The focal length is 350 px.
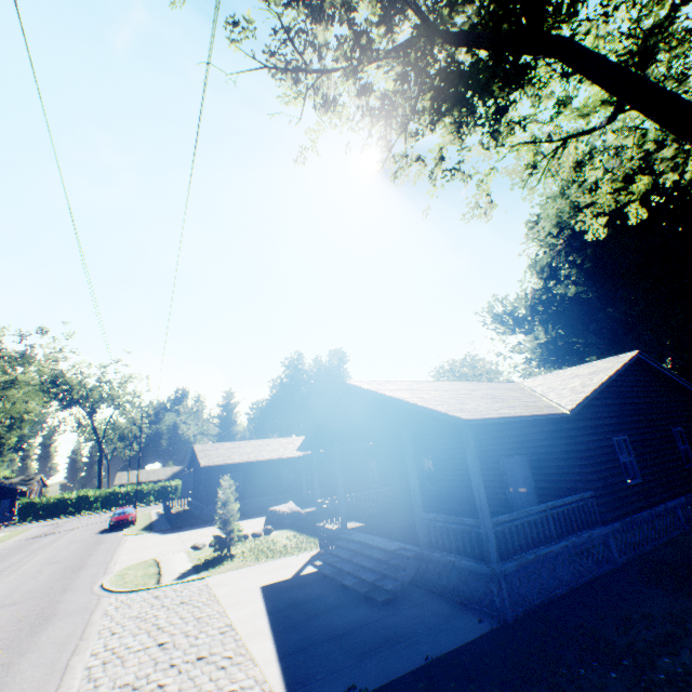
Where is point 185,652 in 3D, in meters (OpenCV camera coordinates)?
(-3.71, 7.07, 7.98)

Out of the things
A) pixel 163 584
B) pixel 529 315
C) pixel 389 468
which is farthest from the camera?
pixel 529 315

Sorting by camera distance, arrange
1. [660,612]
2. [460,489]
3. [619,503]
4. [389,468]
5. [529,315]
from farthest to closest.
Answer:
[529,315], [389,468], [460,489], [619,503], [660,612]

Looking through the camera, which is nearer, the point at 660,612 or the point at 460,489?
the point at 660,612

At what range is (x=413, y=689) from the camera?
5996 millimetres

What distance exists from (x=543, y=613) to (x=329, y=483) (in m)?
19.7

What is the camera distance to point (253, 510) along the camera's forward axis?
106ft

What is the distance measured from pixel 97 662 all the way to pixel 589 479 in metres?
14.1

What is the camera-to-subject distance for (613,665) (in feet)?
19.5

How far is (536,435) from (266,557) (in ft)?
40.8

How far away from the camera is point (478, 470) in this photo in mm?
8758

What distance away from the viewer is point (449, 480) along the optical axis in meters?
15.9

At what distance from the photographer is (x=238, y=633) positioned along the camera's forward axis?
8.73 m

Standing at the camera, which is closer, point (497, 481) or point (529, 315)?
point (497, 481)

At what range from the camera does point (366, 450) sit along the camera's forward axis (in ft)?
72.6

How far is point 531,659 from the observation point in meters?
6.39

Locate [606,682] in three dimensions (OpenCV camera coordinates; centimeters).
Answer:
(424, 549, 564)

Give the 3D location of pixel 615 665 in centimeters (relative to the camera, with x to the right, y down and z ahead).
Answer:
(467, 553, 598)

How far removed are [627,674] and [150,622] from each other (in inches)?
443

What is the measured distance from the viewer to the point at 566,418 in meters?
11.6

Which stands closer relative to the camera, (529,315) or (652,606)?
(652,606)

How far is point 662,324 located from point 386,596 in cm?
2736

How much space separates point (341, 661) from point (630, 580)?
7.97 metres
